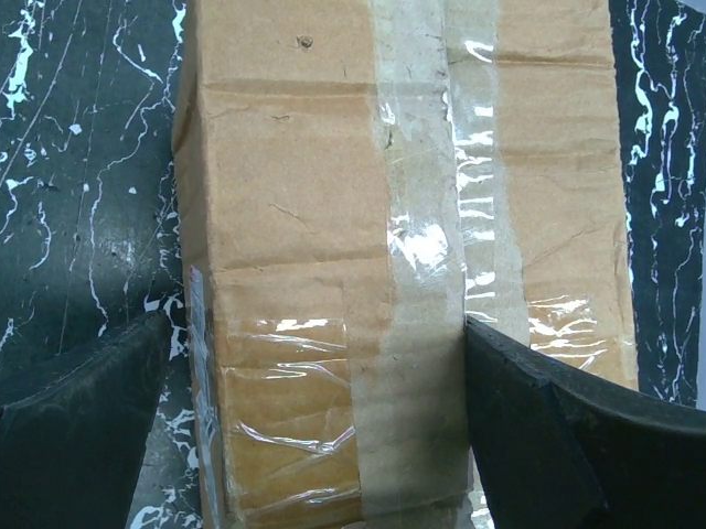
- pixel (459, 450) range from camera: 5 inches.
- front-most of pixel (9, 412), pixel (332, 462): Pixel (9, 412).
- camera-to-pixel (276, 274) distance: 5 inches.
